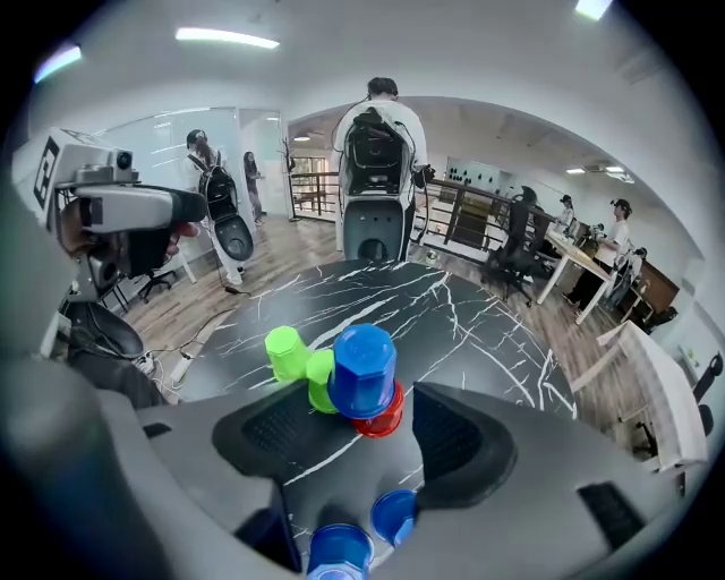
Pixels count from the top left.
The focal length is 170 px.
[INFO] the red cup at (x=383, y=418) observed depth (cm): 16
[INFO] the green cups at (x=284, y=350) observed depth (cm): 21
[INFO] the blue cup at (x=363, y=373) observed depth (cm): 11
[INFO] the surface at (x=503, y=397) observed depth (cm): 22
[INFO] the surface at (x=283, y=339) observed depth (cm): 22
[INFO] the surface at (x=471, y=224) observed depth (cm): 224
